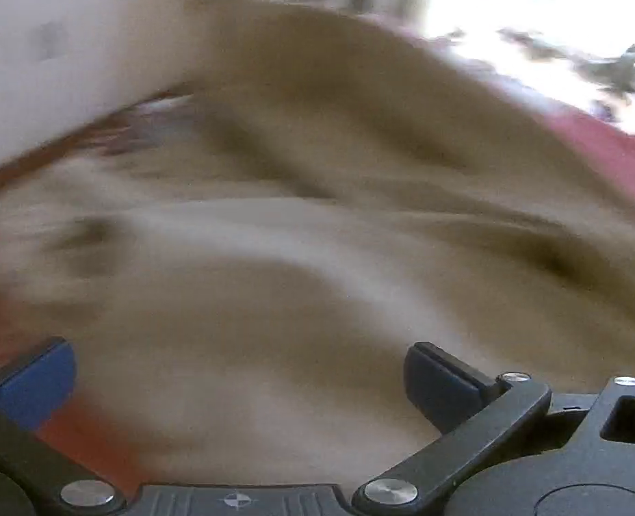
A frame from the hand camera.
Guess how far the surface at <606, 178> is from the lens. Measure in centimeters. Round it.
Approx. 35 cm.
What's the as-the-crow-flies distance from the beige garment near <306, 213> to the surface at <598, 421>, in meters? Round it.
Approx. 0.24 m.
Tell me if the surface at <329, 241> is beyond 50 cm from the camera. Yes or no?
No.
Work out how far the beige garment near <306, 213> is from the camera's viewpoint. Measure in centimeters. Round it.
Approx. 30 cm.
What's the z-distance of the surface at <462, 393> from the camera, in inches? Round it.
Approx. 4 in.
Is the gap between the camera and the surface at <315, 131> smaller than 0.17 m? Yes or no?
No.
